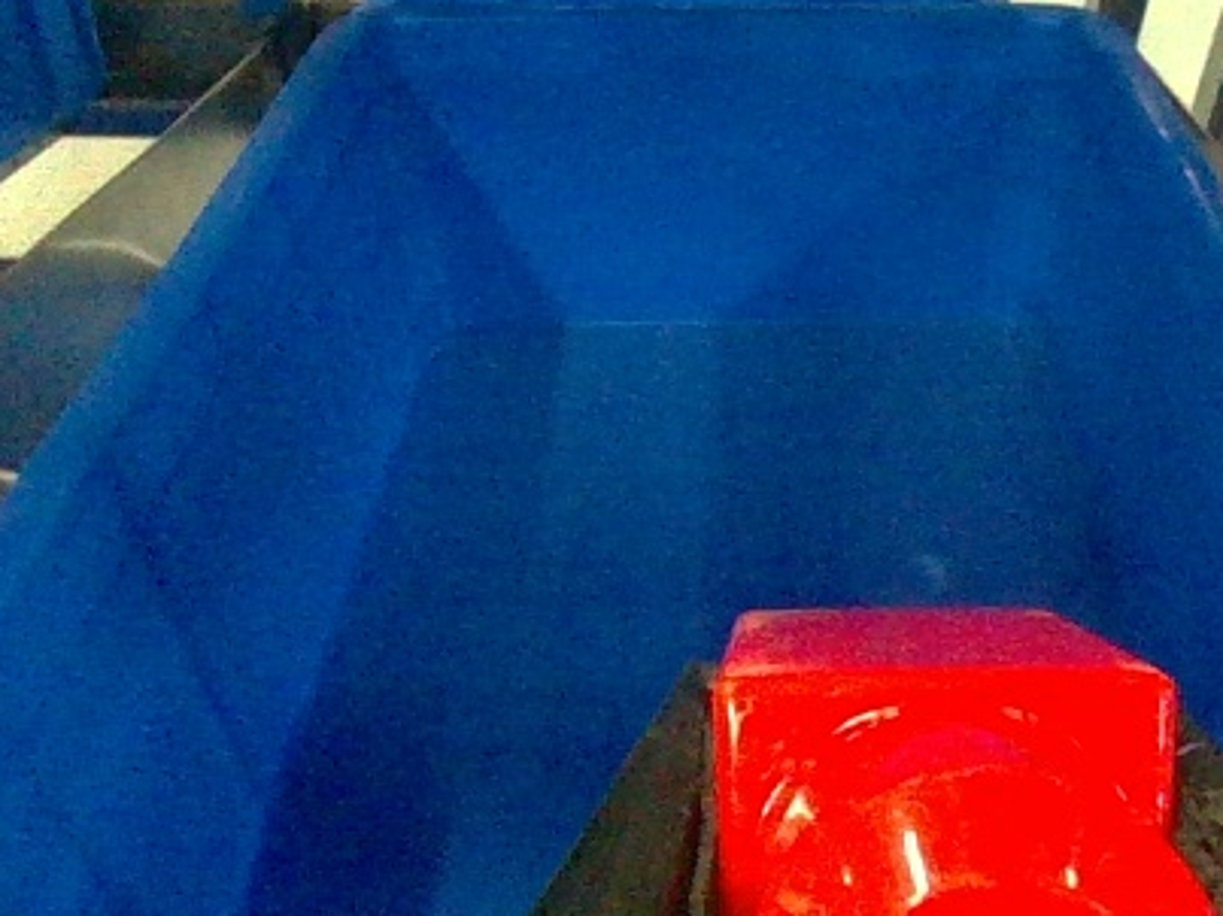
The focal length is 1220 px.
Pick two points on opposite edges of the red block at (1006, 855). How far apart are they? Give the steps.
Physical span ≈ 2.8 cm
Edges: (717, 855), (1182, 855)
Span in the image = 1182 - 717 = 465 px
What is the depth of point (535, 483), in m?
0.524
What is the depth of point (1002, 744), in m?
0.076
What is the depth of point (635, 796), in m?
0.076
